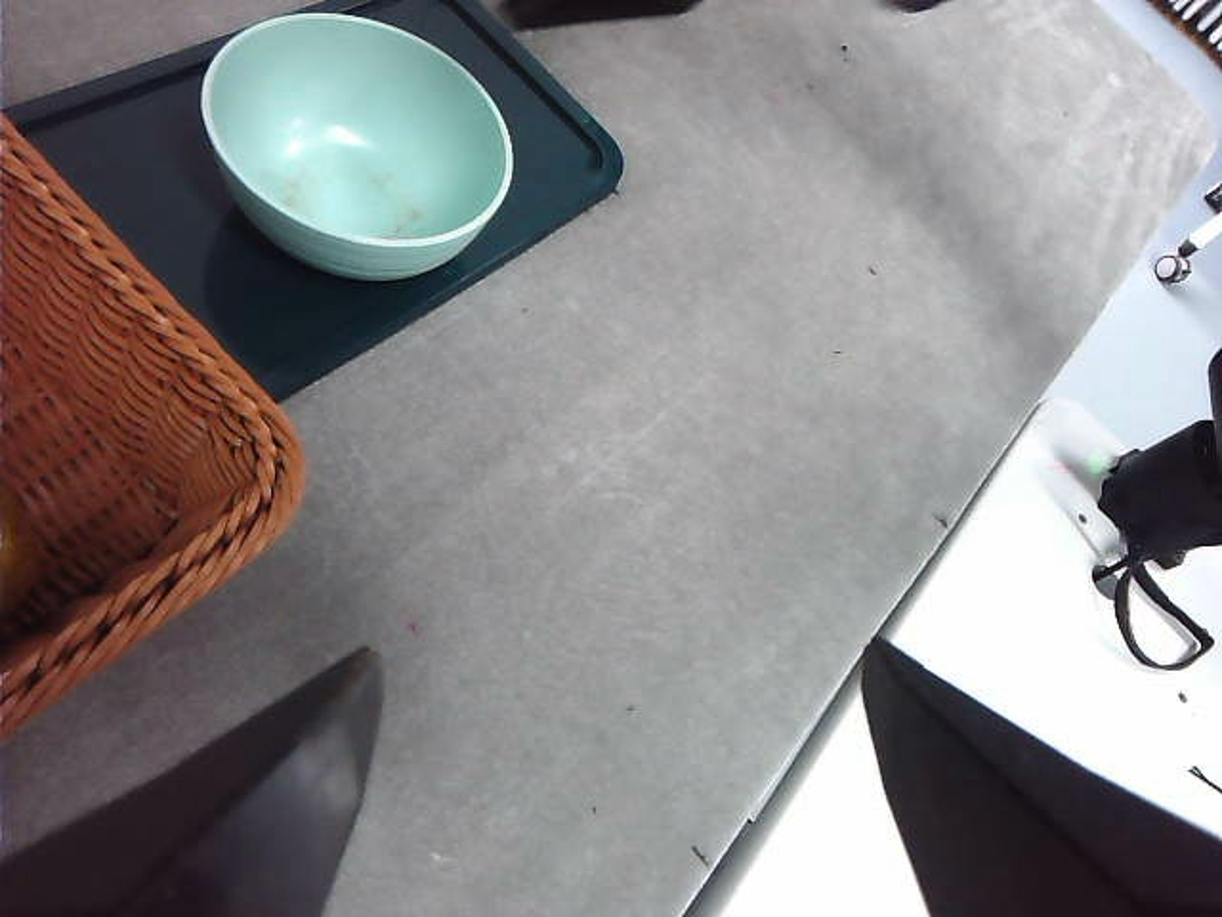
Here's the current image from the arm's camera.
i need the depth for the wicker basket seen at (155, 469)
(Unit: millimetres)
approximately 306 mm
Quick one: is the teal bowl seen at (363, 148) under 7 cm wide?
no
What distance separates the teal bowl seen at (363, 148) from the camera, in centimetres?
approximately 41.0 cm
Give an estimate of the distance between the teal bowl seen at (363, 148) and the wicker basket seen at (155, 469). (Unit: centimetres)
approximately 18.7 cm
